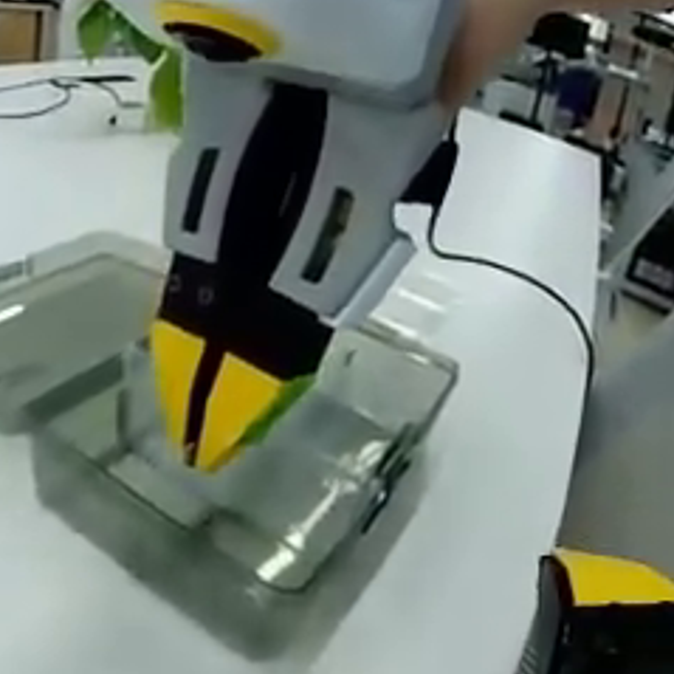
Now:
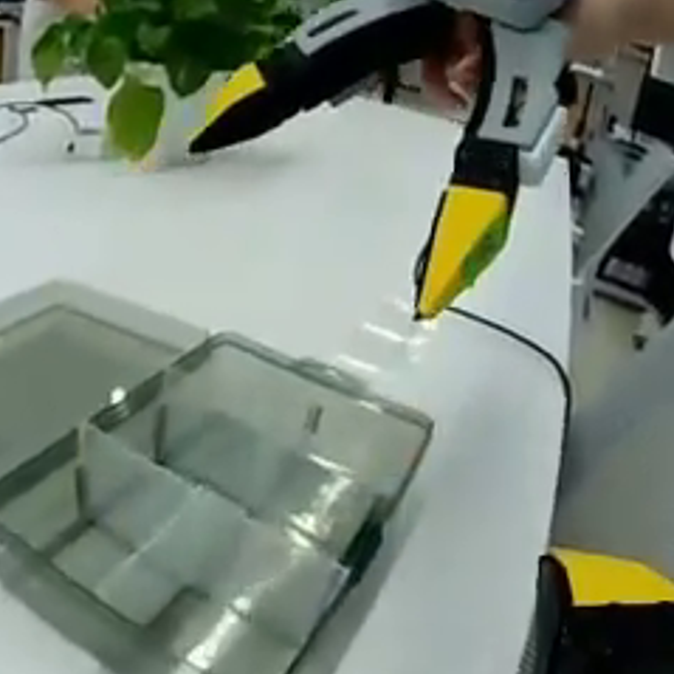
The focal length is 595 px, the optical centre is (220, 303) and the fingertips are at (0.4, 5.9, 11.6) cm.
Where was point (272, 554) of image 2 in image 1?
[302, 480]
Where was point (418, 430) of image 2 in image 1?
[445, 372]
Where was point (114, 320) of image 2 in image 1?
[155, 267]
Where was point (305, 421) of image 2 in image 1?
[337, 362]
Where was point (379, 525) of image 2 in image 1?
[407, 454]
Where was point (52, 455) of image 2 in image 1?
[97, 375]
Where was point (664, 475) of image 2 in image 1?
out of view
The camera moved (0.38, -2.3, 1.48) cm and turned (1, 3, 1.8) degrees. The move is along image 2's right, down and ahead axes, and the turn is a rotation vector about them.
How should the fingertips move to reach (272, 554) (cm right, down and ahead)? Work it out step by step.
In image 1: (302, 480)
Lens distortion: too large to triangulate
Depth ≈ 22.9 cm
Right of the camera ≈ 2.1 cm
Down from the camera ≈ 10.3 cm
Offset = (right, down, depth) - fingertips = (2.1, 10.3, 22.9) - (0.4, 5.9, 11.6) = (1.7, 4.4, 11.3) cm
Between the fingers? no
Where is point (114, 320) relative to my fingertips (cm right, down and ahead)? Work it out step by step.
In image 1: (155, 267)
Lens distortion: small
With the camera's turn undone = (155, 267) rotated by (-1, -3, -1.8) degrees = (122, 280)
Disparity in y = 280 - 320 = -40 px
Pixels from centre = 280 - 303 = -23 px
Depth = (focal length · move down - pixels from centre · move ahead) / disparity = (595 · (-2.3) - (-23) · 1.48) / (-40) = (-1368.5 - (-34.04)) / (-40) = -1334.46 / (-40) = 33.4 cm
Right of the camera = (x - centre x) · depth / focal length = (114 - 220) · 33.4 / 595 = -6.0 cm
Down from the camera = (y - centre y) · depth / focal length = (320 - 303) · 33.4 / 595 = 1.0 cm
Offset = (right, down, depth) - fingertips = (-6.0, 1.0, 33.4) - (0.4, 5.9, 11.6) = (-6.4, -4.9, 21.8) cm
Between the fingers? no
